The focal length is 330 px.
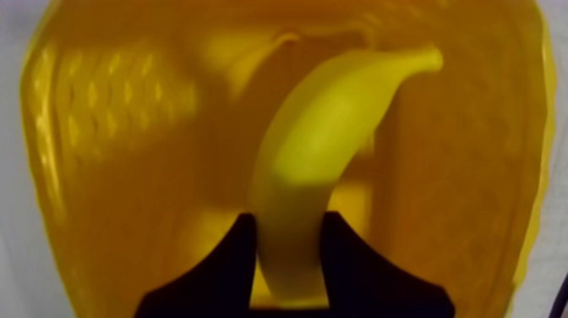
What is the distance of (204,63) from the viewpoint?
0.178 m

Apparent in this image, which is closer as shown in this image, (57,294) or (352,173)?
(352,173)

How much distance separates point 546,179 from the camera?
186mm

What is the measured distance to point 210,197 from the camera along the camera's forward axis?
19.6 centimetres

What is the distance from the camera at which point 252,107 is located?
0.186m

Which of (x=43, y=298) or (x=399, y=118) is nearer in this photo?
(x=399, y=118)

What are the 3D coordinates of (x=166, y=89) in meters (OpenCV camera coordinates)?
(-0.068, -0.042, 0.179)

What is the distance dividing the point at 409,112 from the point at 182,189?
14.4 cm

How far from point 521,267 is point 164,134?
284 mm

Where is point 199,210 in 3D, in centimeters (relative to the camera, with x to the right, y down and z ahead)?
(-5.2, 3.0, 19.6)

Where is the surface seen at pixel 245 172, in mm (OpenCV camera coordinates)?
(-23, 7, 194)

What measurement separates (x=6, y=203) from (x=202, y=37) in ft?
0.937

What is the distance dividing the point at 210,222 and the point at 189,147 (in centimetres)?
4.8

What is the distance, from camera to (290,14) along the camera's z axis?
0.168 m

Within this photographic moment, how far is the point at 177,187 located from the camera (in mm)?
192

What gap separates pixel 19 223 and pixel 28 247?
2.7 centimetres

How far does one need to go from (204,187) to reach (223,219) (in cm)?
2.3

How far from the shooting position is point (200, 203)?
7.70 inches

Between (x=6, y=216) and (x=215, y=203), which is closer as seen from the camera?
(x=215, y=203)

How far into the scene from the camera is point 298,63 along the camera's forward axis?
0.589 ft

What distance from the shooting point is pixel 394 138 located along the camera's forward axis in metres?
0.187
